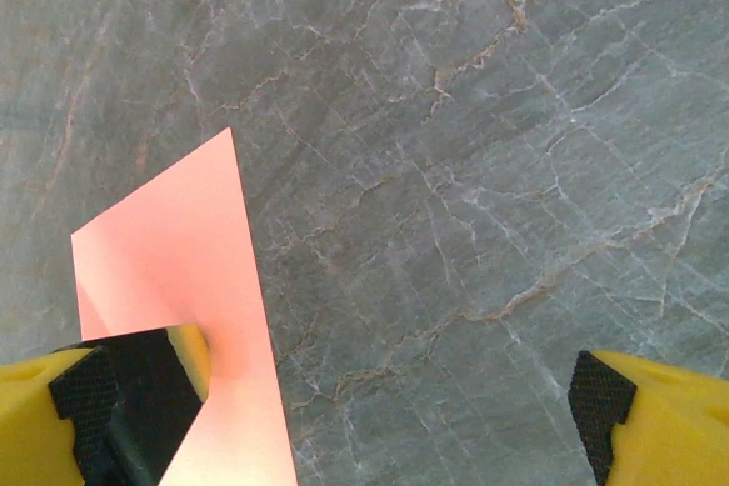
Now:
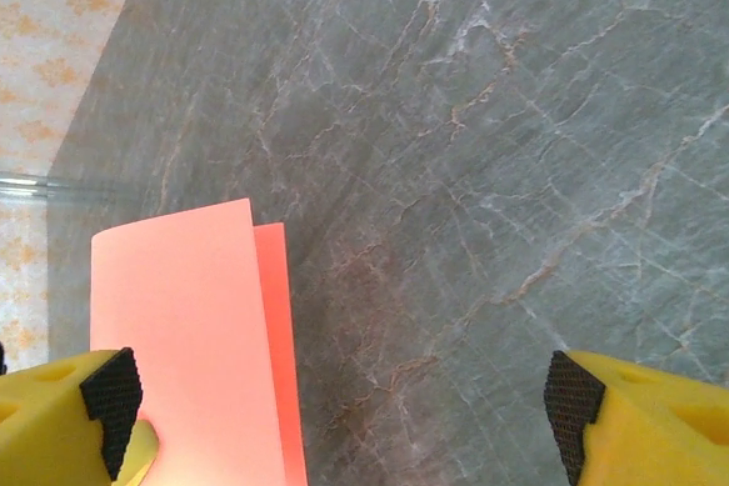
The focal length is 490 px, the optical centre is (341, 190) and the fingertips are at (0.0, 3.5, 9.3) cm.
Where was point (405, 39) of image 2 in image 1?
out of view
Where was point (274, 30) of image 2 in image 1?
out of view
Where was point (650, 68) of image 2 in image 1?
[712, 51]
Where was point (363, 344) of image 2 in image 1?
[304, 342]
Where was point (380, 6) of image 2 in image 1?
out of view
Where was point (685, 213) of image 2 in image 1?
out of view
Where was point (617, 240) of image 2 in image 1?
[637, 267]
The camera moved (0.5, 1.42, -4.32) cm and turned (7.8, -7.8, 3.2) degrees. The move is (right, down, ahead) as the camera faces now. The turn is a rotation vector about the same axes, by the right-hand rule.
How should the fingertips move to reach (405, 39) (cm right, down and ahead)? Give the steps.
Match in image 1: out of view, so can't triangulate
Depth by eye ≈ 22.0 cm
Right of the camera = (x − centre x) × depth / focal length = (405 − 341) × 22.0 / 490 = 2.9 cm
Down from the camera = (y − centre y) × depth / focal length = (39 − 190) × 22.0 / 490 = -6.8 cm
Offset = (right, down, depth) − fingertips = (2.9, -6.8, 22.0) − (0.0, 3.5, 9.3) = (2.9, -10.3, 12.7) cm
Between the fingers? no
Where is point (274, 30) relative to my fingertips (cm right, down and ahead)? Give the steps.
Match in image 1: out of view, so can't triangulate
Depth by eye ≈ 30.6 cm
Right of the camera = (x − centre x) × depth / focal length = (274 − 341) × 30.6 / 490 = -4.2 cm
Down from the camera = (y − centre y) × depth / focal length = (30 − 190) × 30.6 / 490 = -10.0 cm
Offset = (right, down, depth) − fingertips = (-4.2, -10.0, 30.6) − (0.0, 3.5, 9.3) = (-4.2, -13.5, 21.3) cm
Between the fingers? no
